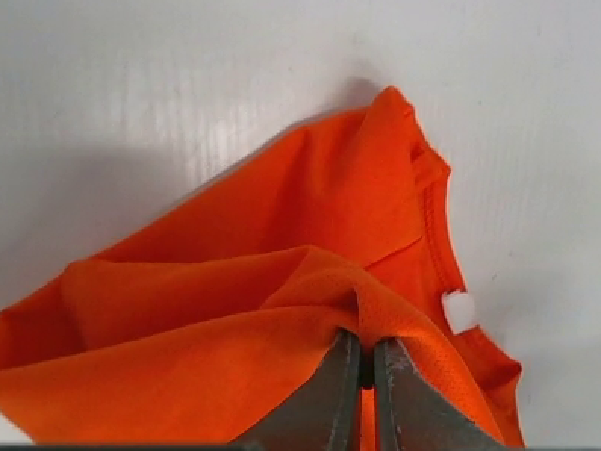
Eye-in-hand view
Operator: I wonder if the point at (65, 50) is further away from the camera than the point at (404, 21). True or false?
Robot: false
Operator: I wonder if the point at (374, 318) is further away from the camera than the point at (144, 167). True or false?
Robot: false
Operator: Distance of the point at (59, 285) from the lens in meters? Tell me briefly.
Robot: I'd say 0.230 meters.
